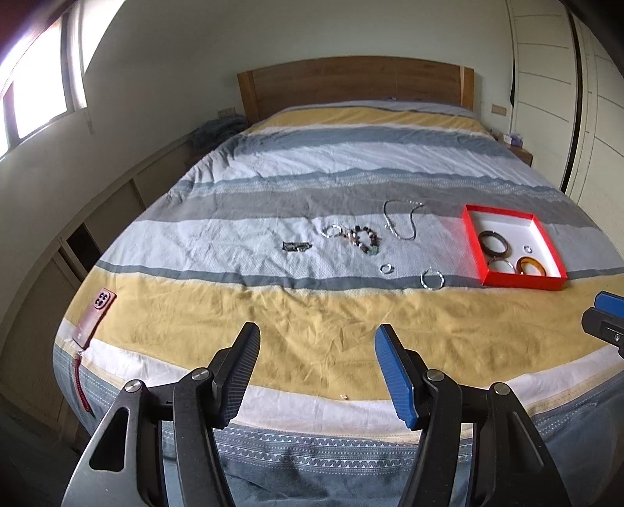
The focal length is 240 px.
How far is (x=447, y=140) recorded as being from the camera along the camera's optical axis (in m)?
0.943

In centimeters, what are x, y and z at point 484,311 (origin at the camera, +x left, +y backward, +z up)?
(-25.3, -29.8, -6.8)

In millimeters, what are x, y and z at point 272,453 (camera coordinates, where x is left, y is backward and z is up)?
(47, -187, -191)

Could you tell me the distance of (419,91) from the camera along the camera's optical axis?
134.5 cm

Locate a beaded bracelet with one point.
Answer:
[365,239]

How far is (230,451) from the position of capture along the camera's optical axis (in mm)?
183

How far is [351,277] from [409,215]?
0.220 metres

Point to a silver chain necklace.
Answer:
[402, 222]

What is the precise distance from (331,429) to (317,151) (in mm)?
892

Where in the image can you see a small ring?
(387, 268)

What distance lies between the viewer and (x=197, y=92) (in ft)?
4.829

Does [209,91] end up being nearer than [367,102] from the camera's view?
No

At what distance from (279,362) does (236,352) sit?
0.734ft

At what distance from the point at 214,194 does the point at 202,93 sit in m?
1.624

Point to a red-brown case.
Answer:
[96,316]

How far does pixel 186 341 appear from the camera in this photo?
0.317 metres

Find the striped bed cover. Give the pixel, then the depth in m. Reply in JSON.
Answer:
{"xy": [312, 312], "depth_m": 0.343}

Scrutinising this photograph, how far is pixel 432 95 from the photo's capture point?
1.342m

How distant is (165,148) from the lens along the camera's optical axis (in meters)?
1.331

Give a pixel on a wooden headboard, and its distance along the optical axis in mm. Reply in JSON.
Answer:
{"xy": [351, 82], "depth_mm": 1385}

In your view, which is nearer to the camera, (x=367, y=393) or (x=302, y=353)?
(x=367, y=393)

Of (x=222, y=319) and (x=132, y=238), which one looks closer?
(x=222, y=319)

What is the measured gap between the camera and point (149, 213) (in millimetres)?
625
